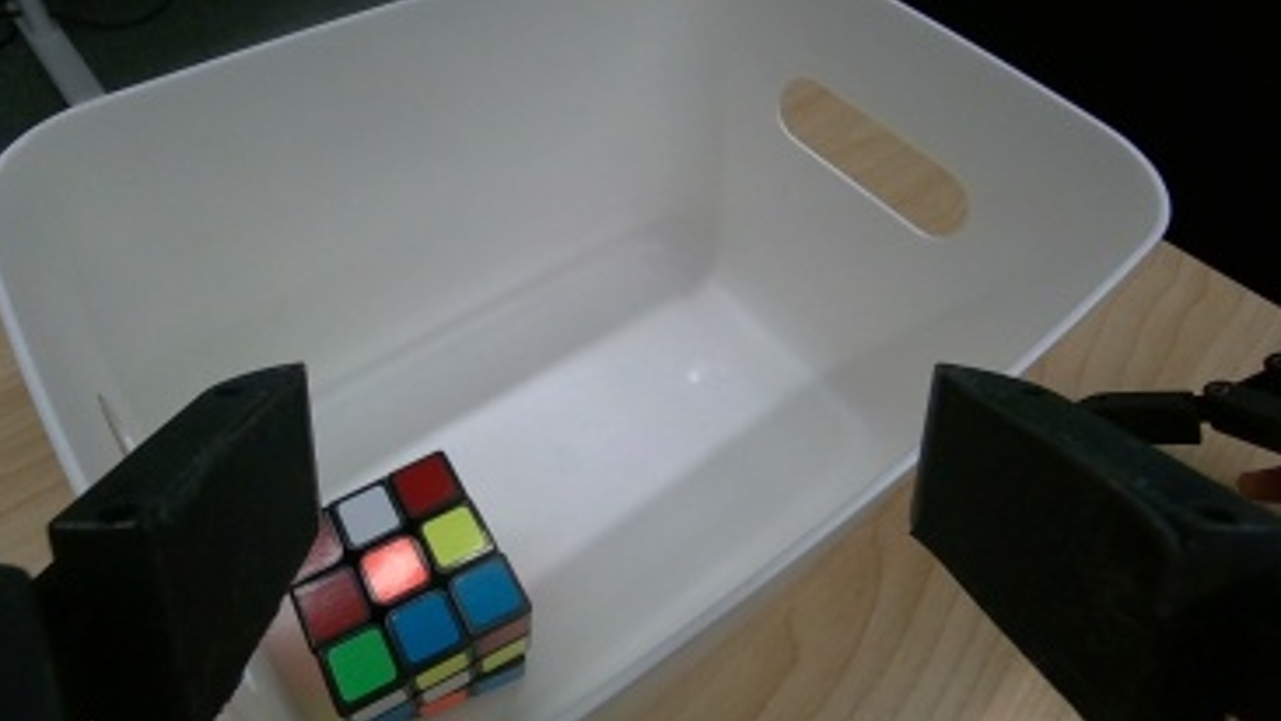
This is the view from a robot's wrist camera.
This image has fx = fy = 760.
[request] I'm wondering whether the scrambled colour-tiled puzzle cube seen at x=407, y=589 is less wide than 100 millimeters. (yes/no)
[reply] Yes.
[request] In three-dimensional space, how far apart are the white plastic bin seen at x=481, y=197 and the scrambled colour-tiled puzzle cube seen at x=407, y=589? No need to be exact.
[reply] I'd say 152 millimeters.
